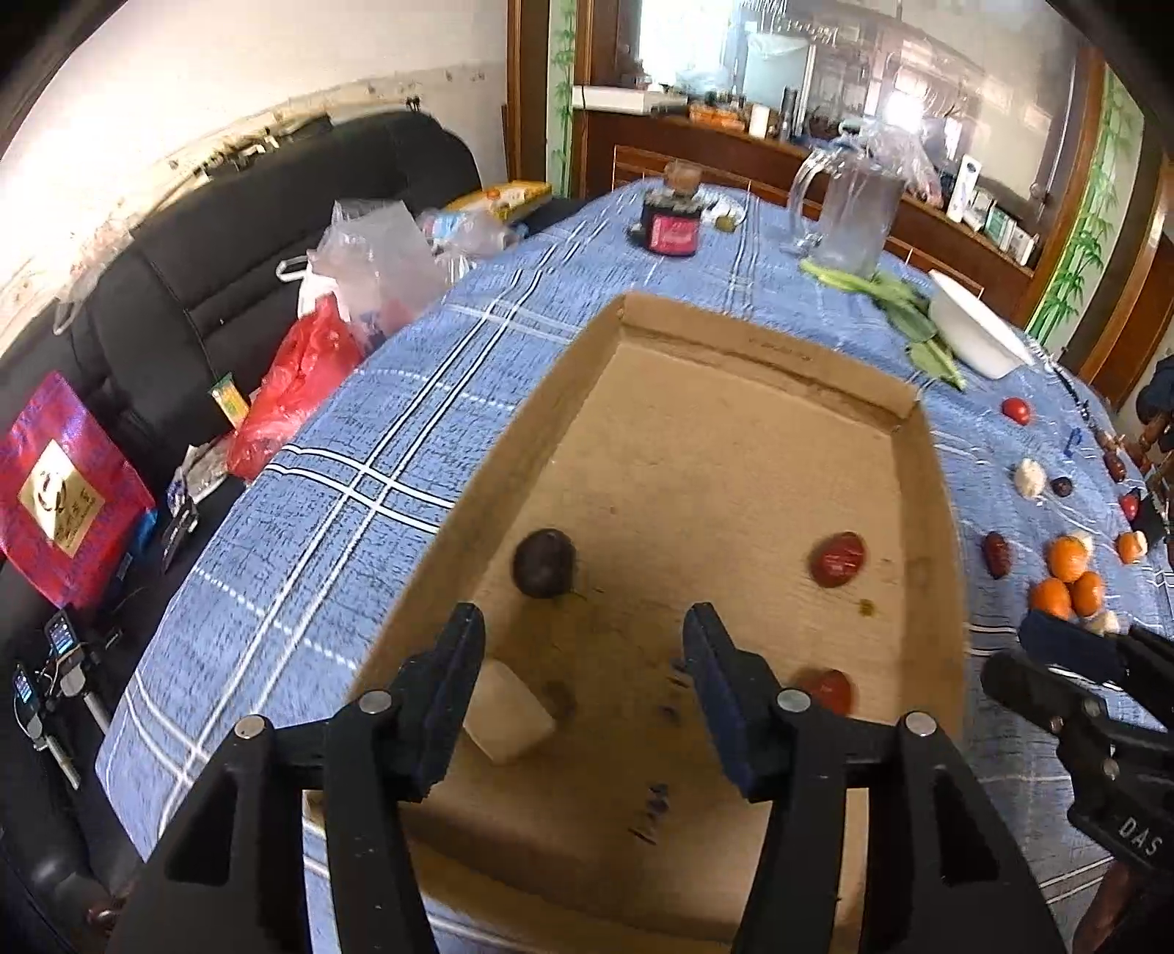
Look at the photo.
(1) Would moving the small red tomato at x=829, y=687 rightward in the camera view bring it horizontally closer to the small dark round fruit at x=544, y=558?
Solution: no
(2) If the camera were centred on the small red tomato at x=829, y=687 and should pan to centre the small dark round fruit at x=544, y=558, which pan direction would be an error, right or left?
Solution: right
